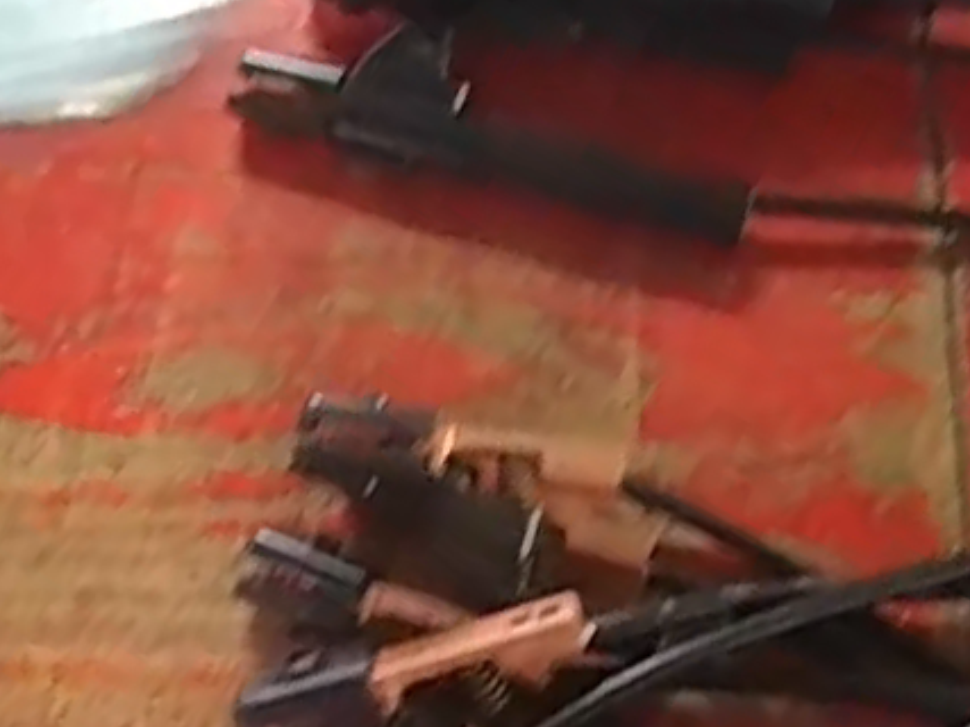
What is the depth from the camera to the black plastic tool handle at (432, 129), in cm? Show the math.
Edges: (238, 63), (754, 194)
Physical span across the line of sight: about 20.2 cm
Span in pixels = sqrt((754 - 238)^2 + (194 - 63)^2) = 532 px
Focal length: about 1320 px
Depth = focal length * physical span / span in pixels = 1320 * 20.2 / 532 = 50.1 cm
